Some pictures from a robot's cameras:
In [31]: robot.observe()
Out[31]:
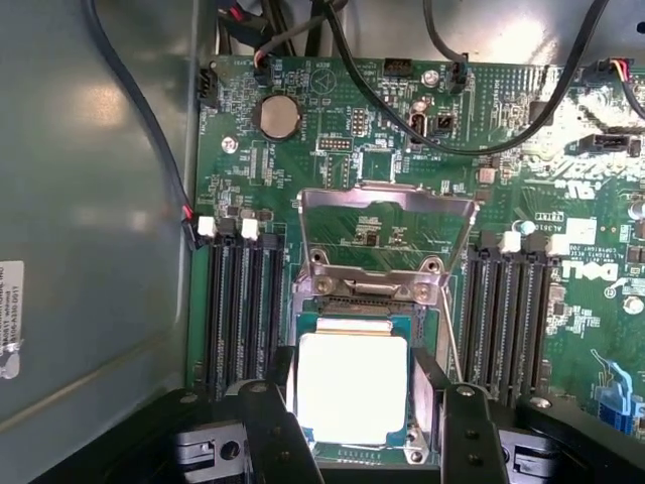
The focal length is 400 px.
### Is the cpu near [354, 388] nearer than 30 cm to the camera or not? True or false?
True

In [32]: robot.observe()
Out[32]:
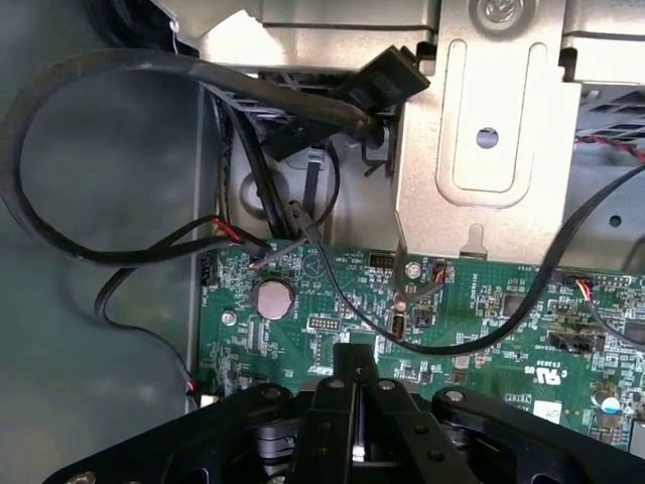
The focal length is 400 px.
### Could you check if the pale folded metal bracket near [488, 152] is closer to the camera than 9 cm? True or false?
False

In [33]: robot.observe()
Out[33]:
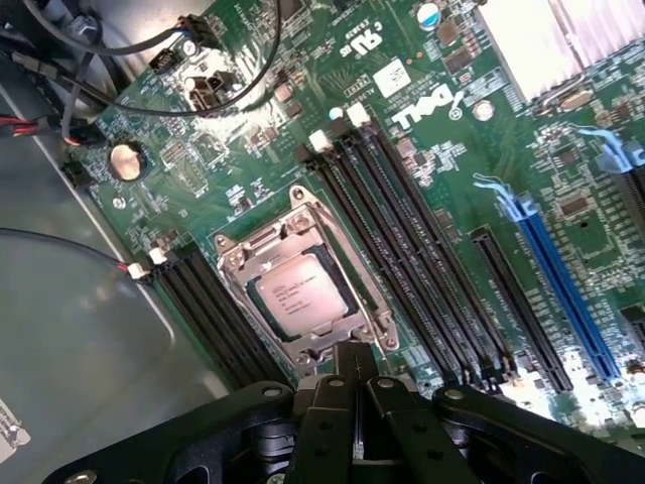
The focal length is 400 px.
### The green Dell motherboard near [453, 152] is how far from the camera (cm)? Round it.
18 cm

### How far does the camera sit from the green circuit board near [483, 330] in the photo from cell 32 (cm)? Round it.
20 cm

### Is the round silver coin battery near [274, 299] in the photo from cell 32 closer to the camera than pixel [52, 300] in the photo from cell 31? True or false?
False

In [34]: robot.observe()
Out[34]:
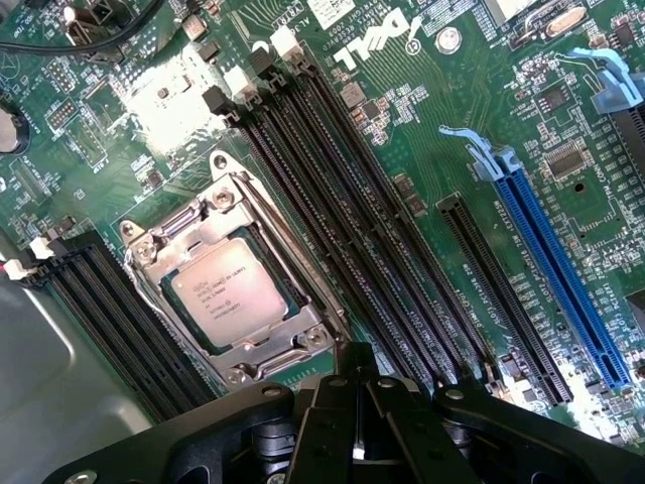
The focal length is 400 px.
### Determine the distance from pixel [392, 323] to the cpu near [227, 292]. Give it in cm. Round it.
7 cm

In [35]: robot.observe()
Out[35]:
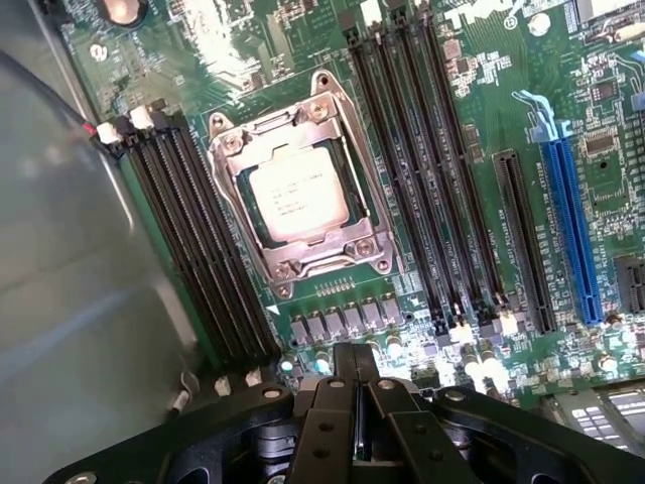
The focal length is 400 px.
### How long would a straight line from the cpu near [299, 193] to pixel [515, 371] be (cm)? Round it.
15 cm

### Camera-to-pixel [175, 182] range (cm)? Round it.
21 cm

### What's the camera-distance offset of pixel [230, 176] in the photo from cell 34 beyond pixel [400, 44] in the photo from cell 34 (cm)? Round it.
2 cm

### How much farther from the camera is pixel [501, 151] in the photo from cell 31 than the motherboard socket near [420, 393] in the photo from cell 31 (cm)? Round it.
4 cm

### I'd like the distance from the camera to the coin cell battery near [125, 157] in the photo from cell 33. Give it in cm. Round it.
22 cm

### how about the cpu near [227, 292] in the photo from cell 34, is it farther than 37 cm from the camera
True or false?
False

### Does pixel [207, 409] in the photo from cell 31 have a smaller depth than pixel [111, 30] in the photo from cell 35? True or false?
True

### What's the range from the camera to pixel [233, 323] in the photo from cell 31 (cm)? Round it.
19 cm

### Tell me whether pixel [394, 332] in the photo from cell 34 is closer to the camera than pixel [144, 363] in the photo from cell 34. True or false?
True

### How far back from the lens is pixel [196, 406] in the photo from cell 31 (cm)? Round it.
10 cm

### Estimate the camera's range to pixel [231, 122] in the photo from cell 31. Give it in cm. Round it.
20 cm

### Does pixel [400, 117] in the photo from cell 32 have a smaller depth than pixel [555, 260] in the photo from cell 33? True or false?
True

